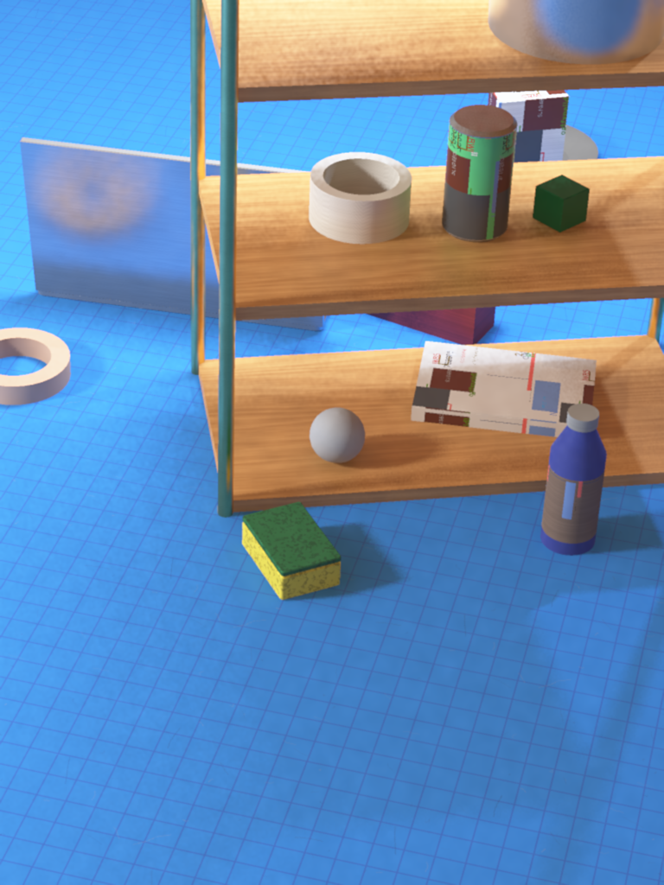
Query: distance from camera to the book @ (x=500, y=388)?
Result: 2.30 m
Query: What's the distance to the spot at (x=439, y=105) from the camera position?
Result: 2.92 m
Query: Please tell me the depth of the spot at (x=430, y=86) as seen from the camera.
Result: 1.92 m
Query: Say which is more distant from the camera: the spot at (x=30, y=219) or the bottle @ (x=574, y=484).
Result: the spot at (x=30, y=219)
Query: Along the optical axis, what's the offset from the spot at (x=309, y=95) to the spot at (x=617, y=439)?
Result: 0.36 m
Query: What's the z-distance of the block @ (x=560, y=203) from the camera?
Result: 2.14 m
Query: Does the spot at (x=268, y=16) sit beyond the 0.98 m mark from the camera?
Result: yes
